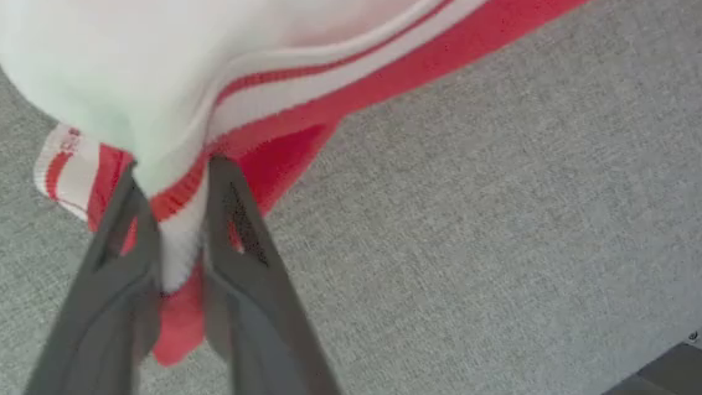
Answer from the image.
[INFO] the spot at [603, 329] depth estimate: 22 cm
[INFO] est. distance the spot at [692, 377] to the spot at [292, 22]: 44 cm
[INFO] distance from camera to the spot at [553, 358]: 21 cm
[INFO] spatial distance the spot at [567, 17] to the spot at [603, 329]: 10 cm
